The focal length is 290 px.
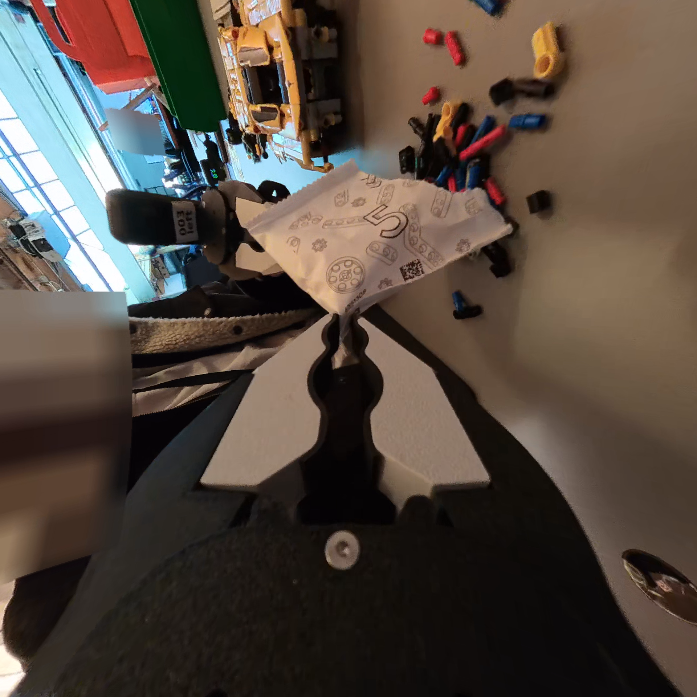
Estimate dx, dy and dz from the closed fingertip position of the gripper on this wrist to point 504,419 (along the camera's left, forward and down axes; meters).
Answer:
(-0.113, 0.059, 0.066)

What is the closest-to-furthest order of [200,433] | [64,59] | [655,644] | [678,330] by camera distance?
[200,433] < [678,330] < [655,644] < [64,59]

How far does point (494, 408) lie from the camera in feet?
0.71

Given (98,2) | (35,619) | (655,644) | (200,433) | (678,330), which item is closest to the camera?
(200,433)

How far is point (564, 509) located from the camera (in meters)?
0.06

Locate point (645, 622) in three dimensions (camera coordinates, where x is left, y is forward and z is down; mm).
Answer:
(-170, 167, 156)

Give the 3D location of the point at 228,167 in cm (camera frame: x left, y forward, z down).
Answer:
(36.5, 89.2, -55.2)

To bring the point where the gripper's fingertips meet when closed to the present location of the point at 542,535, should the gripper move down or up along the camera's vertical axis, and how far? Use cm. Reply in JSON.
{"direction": "down", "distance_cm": 5.0}

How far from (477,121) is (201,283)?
1.56 meters

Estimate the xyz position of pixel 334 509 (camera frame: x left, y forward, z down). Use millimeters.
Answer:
(15, 326, 180)

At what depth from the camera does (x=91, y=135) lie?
4906 millimetres

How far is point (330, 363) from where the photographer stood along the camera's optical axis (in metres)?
0.11

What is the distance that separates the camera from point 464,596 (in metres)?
0.04

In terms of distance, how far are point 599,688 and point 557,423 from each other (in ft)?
0.54

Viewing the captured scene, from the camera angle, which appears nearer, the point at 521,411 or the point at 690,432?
the point at 690,432

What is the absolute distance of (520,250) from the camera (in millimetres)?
154

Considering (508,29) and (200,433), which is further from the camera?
(508,29)

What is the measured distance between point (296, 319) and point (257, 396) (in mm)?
413

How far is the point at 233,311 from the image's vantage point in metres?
0.47

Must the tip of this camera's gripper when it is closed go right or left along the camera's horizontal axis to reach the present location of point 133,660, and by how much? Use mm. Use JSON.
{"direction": "left", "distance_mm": 28}

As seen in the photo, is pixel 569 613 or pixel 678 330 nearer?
pixel 569 613

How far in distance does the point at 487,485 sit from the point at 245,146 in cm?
67.4

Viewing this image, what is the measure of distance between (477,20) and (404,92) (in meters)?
0.06

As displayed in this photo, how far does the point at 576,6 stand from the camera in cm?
10.3

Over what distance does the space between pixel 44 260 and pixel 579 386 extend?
20.258ft

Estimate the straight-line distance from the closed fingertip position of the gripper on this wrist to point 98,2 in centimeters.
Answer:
134.8

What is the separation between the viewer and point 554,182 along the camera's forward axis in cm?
12.9
